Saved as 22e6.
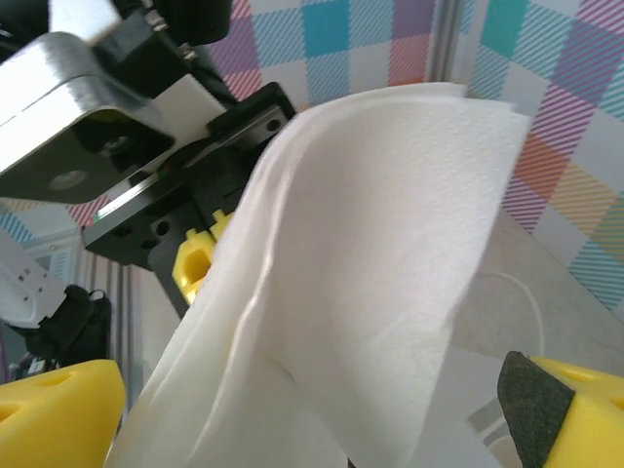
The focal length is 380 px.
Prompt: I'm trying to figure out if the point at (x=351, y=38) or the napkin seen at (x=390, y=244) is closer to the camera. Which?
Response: the napkin seen at (x=390, y=244)

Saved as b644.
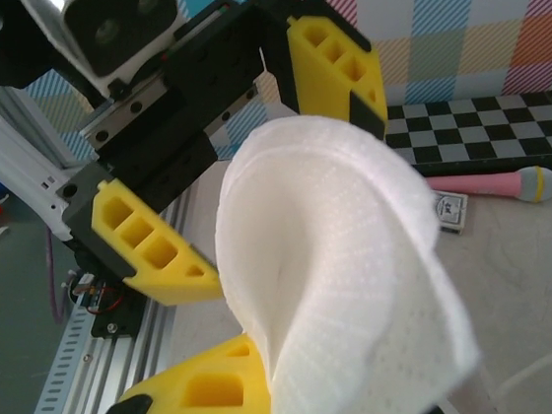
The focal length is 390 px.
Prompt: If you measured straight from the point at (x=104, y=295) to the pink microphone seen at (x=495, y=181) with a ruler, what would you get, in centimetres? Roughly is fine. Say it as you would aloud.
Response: sixty centimetres

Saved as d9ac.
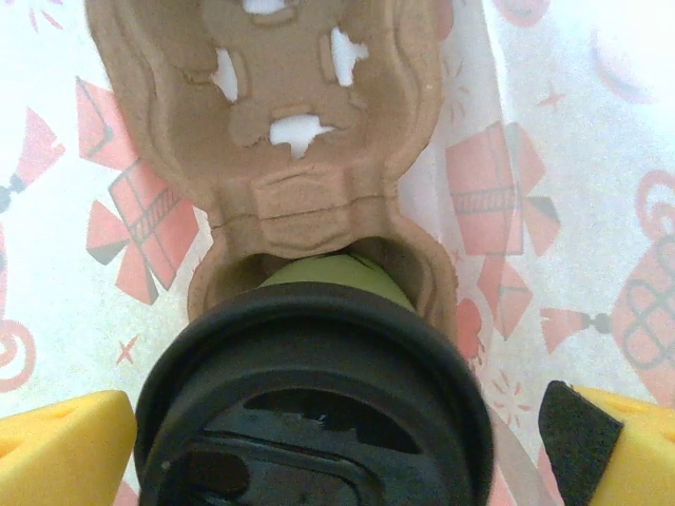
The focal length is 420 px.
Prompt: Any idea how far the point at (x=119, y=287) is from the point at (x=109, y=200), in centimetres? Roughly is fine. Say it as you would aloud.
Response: four centimetres

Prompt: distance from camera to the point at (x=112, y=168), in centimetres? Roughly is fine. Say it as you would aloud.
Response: eighteen centimetres

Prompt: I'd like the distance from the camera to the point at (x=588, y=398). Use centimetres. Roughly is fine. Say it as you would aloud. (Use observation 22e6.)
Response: seven centimetres

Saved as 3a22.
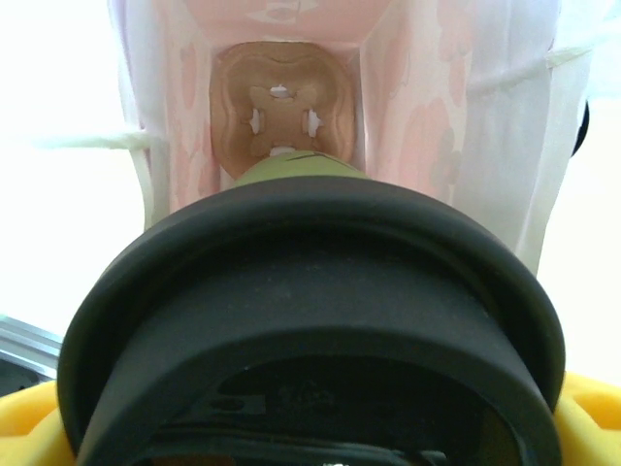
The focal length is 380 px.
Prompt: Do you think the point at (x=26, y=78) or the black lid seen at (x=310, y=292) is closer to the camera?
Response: the black lid seen at (x=310, y=292)

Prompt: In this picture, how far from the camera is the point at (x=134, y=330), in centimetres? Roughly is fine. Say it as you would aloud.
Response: six centimetres

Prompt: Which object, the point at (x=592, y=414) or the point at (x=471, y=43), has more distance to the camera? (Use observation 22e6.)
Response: the point at (x=471, y=43)

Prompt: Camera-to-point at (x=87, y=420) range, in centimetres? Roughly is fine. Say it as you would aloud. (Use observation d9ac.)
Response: eight centimetres

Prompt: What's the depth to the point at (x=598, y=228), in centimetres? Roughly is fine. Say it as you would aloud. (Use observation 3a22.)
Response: thirty-three centimetres

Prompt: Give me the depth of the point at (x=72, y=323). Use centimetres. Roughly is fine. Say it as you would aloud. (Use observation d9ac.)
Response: twenty centimetres

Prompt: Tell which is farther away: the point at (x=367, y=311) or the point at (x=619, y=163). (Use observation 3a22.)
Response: the point at (x=619, y=163)

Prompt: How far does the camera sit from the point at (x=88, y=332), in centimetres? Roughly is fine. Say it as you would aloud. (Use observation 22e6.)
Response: fifty-six centimetres

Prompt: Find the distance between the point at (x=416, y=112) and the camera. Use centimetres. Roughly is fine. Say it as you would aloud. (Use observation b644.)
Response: seventy centimetres

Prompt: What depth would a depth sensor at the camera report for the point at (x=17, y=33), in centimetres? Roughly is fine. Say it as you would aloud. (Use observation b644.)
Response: twenty-two centimetres

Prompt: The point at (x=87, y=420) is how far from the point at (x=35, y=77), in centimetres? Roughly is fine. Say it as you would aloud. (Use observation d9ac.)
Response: sixteen centimetres

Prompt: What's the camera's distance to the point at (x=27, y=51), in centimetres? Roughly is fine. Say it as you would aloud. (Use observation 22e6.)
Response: nine centimetres

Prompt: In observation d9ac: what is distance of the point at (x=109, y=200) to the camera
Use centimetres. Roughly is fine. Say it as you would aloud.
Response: eighteen centimetres

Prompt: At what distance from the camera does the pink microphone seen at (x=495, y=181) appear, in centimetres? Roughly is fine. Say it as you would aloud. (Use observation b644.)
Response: fifty-seven centimetres

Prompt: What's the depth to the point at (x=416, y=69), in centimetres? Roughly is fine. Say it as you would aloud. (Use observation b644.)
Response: sixty-eight centimetres

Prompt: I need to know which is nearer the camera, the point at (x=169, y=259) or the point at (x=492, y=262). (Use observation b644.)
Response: the point at (x=169, y=259)

